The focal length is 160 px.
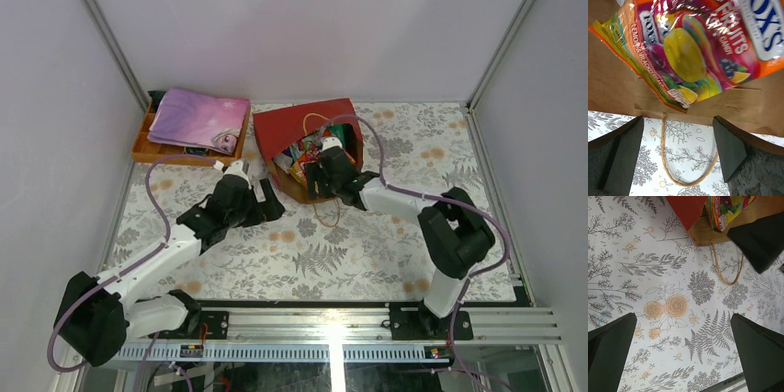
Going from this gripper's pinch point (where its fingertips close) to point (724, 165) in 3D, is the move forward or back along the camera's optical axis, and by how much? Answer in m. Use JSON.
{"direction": "back", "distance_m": 0.032}

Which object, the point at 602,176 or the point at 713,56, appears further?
the point at 713,56

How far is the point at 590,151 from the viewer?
0.217ft

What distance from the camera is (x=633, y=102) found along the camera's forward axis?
0.203 meters

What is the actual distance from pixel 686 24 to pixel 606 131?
0.597 ft

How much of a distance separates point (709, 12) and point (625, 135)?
0.106 m

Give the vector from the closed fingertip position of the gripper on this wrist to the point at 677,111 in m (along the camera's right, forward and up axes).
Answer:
(-0.004, 0.059, 0.003)

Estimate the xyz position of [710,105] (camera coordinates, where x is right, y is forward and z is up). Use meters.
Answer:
(0.030, 0.203, -0.010)

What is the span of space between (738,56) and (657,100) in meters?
0.113

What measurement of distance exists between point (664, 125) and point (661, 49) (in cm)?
10.5

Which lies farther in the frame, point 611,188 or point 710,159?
point 710,159

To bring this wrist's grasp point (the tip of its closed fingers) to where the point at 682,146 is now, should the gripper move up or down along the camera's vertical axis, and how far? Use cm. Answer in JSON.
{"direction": "down", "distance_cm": 4.4}

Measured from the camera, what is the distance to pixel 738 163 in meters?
0.090

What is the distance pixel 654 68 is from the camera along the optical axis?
0.155 metres

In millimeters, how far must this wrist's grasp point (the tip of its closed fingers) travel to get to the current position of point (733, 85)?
67

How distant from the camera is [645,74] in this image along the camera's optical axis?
0.166 m

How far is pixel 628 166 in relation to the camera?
0.352 ft

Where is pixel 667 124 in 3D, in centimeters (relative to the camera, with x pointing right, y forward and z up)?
(-2.4, 21.2, -3.6)

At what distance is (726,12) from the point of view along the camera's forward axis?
0.119m

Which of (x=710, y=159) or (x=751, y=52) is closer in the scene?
(x=751, y=52)

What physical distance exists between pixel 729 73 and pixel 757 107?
6.7 cm

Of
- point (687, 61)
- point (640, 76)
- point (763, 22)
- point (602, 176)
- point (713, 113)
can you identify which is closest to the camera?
point (602, 176)

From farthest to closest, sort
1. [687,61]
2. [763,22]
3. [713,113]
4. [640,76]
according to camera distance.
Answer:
1. [713,113]
2. [640,76]
3. [687,61]
4. [763,22]

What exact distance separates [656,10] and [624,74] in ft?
0.323

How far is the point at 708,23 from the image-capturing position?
0.124 m

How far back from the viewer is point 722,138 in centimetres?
12.1

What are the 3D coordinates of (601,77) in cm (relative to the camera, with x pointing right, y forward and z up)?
(-9.5, 17.4, 2.3)
